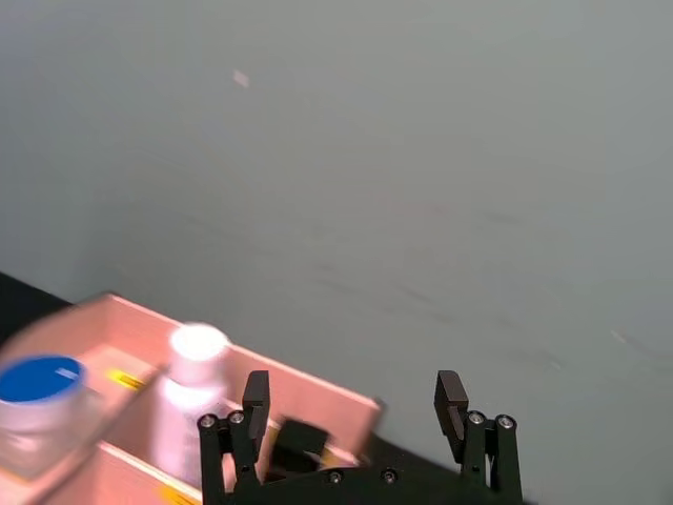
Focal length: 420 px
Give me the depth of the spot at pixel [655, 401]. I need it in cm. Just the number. 40.1
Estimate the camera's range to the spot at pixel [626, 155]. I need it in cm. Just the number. 36.2
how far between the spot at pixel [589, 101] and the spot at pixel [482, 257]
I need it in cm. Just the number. 16.8
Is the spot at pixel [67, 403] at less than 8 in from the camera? No
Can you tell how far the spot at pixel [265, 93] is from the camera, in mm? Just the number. 454
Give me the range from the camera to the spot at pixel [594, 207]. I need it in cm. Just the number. 38.0
